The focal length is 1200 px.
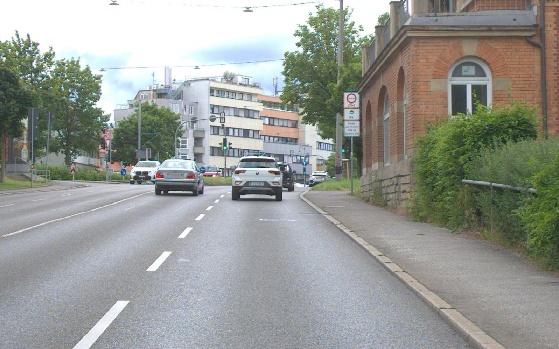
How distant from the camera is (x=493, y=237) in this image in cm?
1966

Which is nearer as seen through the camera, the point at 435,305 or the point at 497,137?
the point at 435,305

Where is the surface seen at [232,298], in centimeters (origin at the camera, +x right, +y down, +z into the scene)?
(-48, 128, 1241)

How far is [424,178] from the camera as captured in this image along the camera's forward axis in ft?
92.7

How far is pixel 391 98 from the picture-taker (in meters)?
36.6

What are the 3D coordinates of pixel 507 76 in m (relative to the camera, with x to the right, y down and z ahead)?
(5.42, -2.31, 28.58)

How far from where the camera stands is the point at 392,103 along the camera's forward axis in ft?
120

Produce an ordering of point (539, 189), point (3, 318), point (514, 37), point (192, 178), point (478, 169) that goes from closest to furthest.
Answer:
1. point (3, 318)
2. point (539, 189)
3. point (478, 169)
4. point (514, 37)
5. point (192, 178)

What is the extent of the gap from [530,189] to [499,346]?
25.6 feet

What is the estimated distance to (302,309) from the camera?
11748mm

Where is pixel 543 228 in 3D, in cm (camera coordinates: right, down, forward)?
(333, 68, 1516)

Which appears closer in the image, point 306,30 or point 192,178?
point 192,178

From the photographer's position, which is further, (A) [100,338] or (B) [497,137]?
(B) [497,137]

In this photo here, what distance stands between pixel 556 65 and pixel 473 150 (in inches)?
295

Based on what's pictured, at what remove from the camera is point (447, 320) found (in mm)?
11174

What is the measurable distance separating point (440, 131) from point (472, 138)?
4.71 m

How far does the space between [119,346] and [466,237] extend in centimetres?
1267

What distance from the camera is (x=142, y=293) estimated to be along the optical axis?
12710mm

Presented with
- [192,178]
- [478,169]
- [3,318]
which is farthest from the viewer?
[192,178]

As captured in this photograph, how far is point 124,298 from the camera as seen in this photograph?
12317 millimetres

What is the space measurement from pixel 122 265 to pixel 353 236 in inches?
291

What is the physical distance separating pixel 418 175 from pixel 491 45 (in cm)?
352

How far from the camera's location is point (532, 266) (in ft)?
52.4
